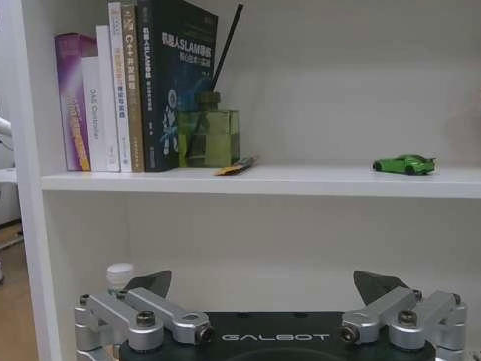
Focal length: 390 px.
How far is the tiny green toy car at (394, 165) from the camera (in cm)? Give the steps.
Actual size ≈ 8.0 cm
Edge pixels: (372, 165), (435, 165)
Size in the image = 435 - 372 = 63 px
Depth = focal length × actual size / size in the image = 390 × 8.0 / 63 = 49.5 cm
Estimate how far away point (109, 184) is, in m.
0.53
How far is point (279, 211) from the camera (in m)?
0.74
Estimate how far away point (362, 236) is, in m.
0.71
